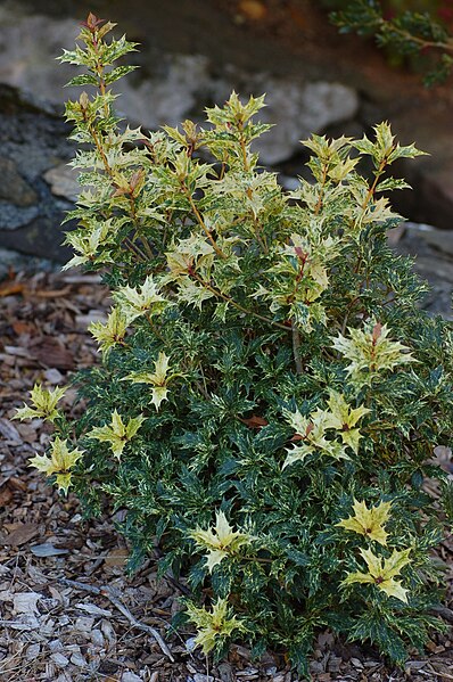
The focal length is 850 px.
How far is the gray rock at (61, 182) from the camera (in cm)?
402.3
